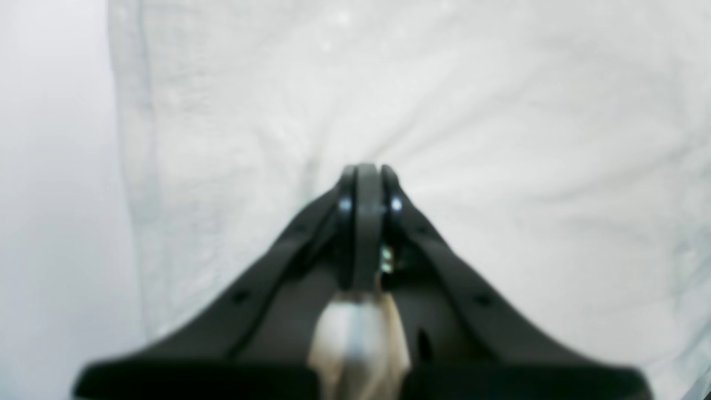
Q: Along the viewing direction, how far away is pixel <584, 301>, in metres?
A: 0.156 metres
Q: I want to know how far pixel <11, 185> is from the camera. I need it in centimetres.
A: 9.7 centimetres
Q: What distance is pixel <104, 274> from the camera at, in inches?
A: 4.4 inches
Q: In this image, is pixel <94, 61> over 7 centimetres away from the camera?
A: yes
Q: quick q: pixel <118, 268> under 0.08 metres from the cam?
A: no
